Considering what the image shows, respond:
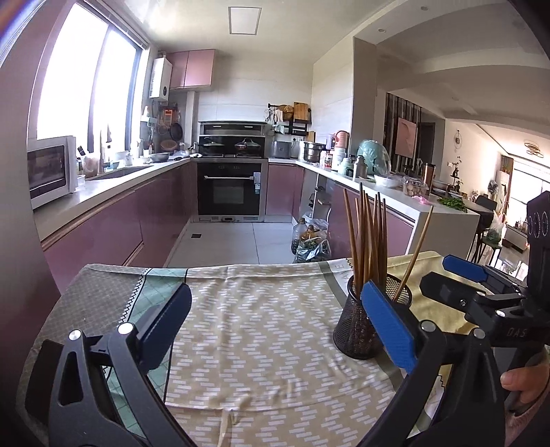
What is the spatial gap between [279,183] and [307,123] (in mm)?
1056

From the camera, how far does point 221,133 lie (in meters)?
2.580

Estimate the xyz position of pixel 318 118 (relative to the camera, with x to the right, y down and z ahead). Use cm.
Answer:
(55.0, -136.1, 250.4)

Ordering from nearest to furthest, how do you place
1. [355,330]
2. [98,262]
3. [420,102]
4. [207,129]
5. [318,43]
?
1. [355,330]
2. [98,262]
3. [318,43]
4. [207,129]
5. [420,102]

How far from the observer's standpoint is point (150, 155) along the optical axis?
1730 mm

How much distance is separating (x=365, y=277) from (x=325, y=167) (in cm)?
183.7

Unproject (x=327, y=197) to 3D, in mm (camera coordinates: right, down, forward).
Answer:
(434, -217, 1780)

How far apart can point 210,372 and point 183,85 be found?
2.917m

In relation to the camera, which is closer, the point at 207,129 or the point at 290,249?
the point at 290,249

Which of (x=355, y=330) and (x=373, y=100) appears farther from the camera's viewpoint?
(x=373, y=100)

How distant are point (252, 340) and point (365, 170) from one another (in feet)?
4.684

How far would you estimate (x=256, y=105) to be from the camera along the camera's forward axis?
2604mm

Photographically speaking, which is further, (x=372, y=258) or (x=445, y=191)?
(x=445, y=191)

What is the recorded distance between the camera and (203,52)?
1.951 m

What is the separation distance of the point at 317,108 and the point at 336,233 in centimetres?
190.7

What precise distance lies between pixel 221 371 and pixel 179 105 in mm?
3086

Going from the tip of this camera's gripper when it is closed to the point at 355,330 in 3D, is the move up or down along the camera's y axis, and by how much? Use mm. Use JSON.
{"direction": "down", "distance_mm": 100}

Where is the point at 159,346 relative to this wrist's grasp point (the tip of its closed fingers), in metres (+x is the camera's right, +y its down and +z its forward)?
(-0.050, 0.019, -0.061)

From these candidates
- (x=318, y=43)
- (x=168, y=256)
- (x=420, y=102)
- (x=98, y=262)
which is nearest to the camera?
(x=98, y=262)

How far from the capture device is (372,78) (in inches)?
61.79

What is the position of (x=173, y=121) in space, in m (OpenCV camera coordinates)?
(-1.385, -1.356, 2.372)

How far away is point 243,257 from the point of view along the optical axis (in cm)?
185.9

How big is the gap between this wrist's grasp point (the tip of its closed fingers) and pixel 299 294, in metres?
0.251

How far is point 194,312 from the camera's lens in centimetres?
29.4

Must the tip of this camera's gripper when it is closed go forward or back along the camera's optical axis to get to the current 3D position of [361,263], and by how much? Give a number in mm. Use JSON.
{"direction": "forward", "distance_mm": 131}

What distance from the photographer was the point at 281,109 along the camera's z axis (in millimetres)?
2622

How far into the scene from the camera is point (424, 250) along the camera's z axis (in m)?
0.738
